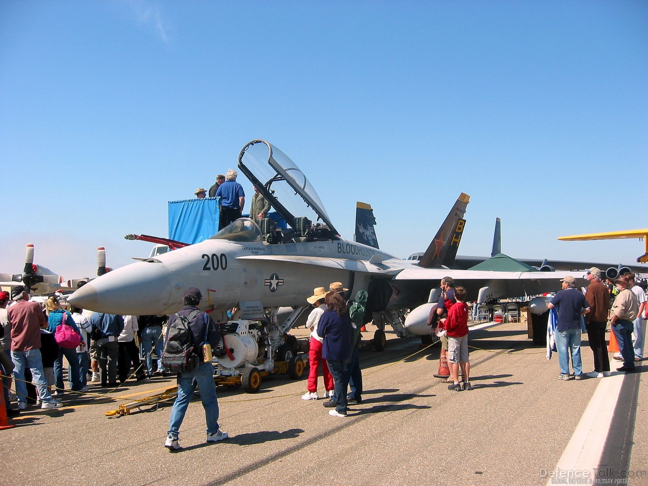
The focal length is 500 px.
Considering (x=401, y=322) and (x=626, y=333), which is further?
(x=401, y=322)

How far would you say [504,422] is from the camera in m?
5.43

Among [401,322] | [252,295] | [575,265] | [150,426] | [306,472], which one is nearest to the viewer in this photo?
[306,472]

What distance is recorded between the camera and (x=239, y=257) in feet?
28.6

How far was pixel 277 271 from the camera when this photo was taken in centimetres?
941

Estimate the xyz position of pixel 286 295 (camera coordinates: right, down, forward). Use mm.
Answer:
(-729, 1012, 9695)

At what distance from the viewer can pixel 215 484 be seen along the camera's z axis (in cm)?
386

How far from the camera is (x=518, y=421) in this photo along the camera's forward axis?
5.48 metres

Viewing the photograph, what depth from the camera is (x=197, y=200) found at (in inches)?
405

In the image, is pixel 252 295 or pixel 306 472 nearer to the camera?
pixel 306 472

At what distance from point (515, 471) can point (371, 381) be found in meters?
4.63

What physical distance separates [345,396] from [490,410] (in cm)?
178

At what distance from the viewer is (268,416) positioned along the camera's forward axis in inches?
238

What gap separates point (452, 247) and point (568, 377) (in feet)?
27.9

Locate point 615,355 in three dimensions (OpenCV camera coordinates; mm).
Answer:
(6058, 2334, 10352)

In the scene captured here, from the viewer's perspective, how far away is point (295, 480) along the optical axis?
12.8 feet

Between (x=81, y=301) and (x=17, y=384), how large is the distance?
1.67 m

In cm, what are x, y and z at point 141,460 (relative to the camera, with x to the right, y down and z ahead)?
(-165, 197, 452)

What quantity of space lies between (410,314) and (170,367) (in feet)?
22.6

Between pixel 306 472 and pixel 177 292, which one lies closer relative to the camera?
pixel 306 472

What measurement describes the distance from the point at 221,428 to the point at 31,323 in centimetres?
333

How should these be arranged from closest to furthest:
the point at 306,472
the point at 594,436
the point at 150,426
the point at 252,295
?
the point at 306,472, the point at 594,436, the point at 150,426, the point at 252,295

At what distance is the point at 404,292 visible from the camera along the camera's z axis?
13.2 meters
